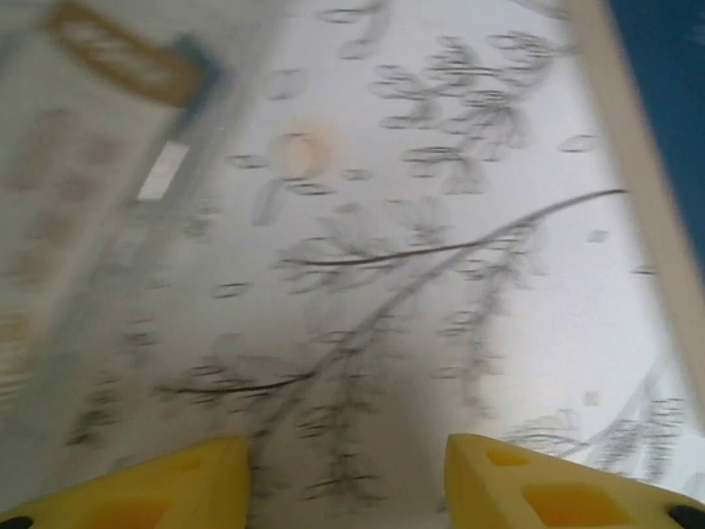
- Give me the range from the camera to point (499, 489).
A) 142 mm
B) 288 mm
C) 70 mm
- C
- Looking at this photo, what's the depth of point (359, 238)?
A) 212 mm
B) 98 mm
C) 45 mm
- B
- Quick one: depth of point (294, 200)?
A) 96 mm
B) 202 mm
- A
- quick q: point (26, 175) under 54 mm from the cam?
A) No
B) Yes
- A
